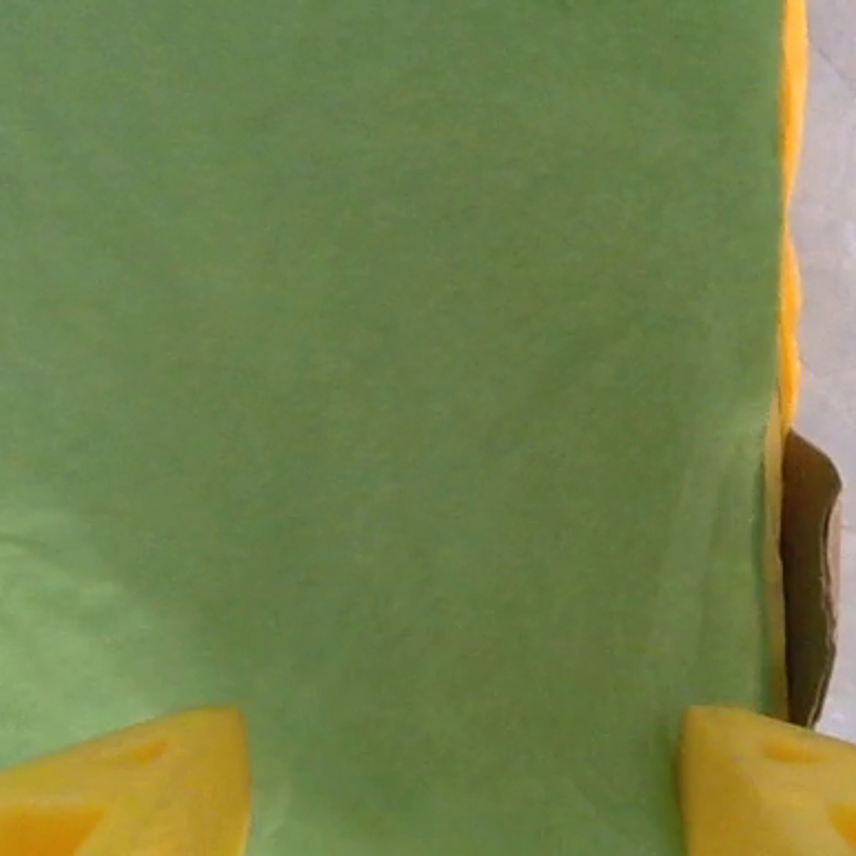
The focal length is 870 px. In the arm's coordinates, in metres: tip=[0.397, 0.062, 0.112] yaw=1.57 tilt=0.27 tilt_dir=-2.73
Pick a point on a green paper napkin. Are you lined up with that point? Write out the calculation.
Green paper napkin: at (269, 333)
Going straight down, the gripper lands at: (480, 655)
Offset right in the image ≈ -0.031 m
Offset up in the image ≈ 0.041 m
Image right, in the arm's axes = (cos(yaw), sin(yaw)) = (cos(1.57), sin(1.57)) = (0.001, 1.000)
Image up, in the arm's axes = (-sin(yaw), cos(yaw)) = (-1.000, 0.001)
Move = offset right × image right + offset up × image up = -0.031 × (0.001, 1.000) + 0.041 × (-1.000, 0.001) = (-0.041, -0.031) m
New position = tip + move = (0.397, 0.062) + (-0.041, -0.031) = (0.356, 0.031) m
Distance to move = √((-0.041)² + (-0.031)²) = 0.051 m
Lined up (within 0.02 m)? 0.051 ≥ 0.02, so no
